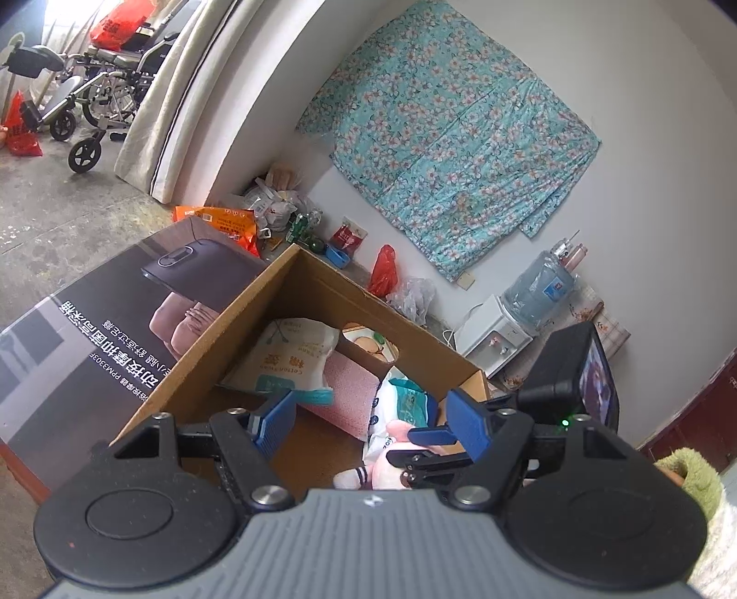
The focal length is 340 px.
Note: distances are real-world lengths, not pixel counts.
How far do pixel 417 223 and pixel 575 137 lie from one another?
1.035m

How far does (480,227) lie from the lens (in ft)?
5.792

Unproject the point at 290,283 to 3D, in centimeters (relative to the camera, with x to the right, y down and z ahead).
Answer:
(-9.6, -3.7, 41.1)

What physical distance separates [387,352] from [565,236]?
5.659ft

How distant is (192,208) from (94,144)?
1.964 feet

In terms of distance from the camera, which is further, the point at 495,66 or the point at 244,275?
the point at 495,66

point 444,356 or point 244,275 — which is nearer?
point 444,356

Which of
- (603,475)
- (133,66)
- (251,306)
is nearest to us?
(603,475)

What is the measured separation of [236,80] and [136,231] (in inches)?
28.87

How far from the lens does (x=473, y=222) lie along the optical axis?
69.38 inches

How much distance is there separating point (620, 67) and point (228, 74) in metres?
2.077

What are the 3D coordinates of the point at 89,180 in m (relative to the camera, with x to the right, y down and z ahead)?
(-1.191, -0.565, 1.027)

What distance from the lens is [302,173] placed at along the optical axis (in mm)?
1750

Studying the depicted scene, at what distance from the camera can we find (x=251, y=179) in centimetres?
160.0

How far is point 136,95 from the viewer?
1082 millimetres

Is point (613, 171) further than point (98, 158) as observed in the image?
Yes

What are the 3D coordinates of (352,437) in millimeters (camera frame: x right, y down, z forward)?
(-20, 133, 362)

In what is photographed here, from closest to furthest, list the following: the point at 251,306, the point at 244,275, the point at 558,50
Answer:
the point at 251,306
the point at 244,275
the point at 558,50

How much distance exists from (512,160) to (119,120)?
2.012 meters

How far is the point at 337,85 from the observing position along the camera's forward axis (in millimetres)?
1580

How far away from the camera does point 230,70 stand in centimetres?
110.6

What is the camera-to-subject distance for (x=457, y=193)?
1.712m

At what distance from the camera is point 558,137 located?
1.485 meters
